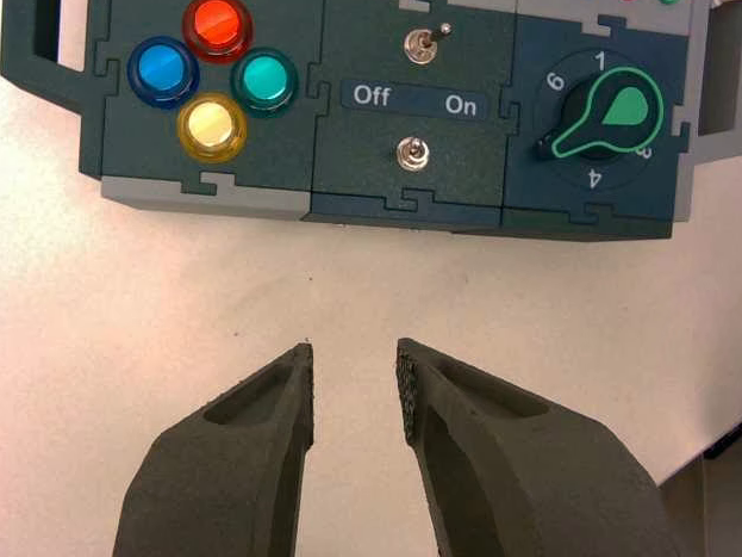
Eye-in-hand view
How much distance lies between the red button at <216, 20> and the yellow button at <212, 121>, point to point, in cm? approximately 4.6 cm
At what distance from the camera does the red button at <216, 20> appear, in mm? approximately 236 mm
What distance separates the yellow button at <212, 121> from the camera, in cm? approximately 23.9 cm
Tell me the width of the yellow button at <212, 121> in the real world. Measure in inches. approximately 1.2 in
